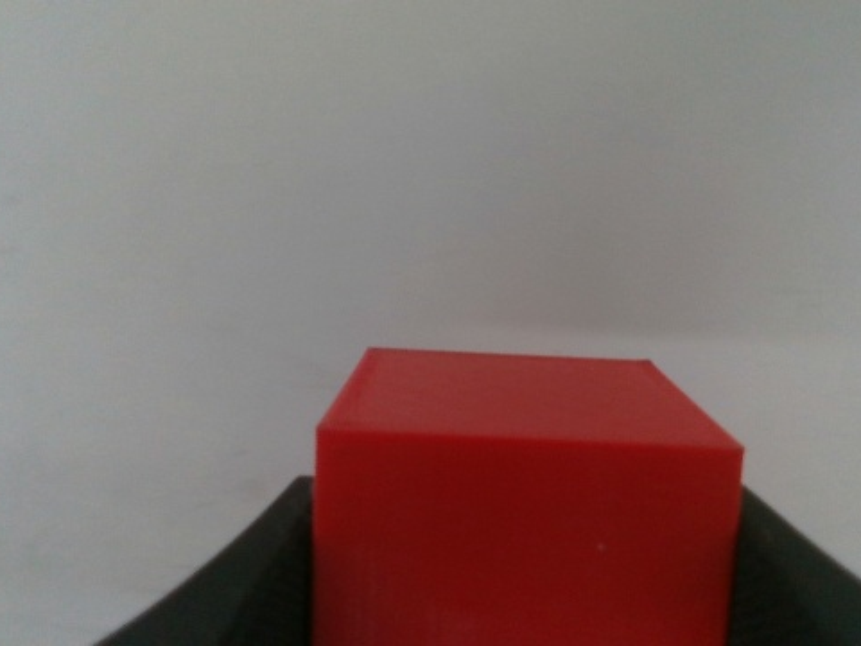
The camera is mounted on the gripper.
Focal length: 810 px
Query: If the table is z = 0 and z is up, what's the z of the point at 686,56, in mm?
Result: 0 mm
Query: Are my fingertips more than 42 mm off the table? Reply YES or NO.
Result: YES
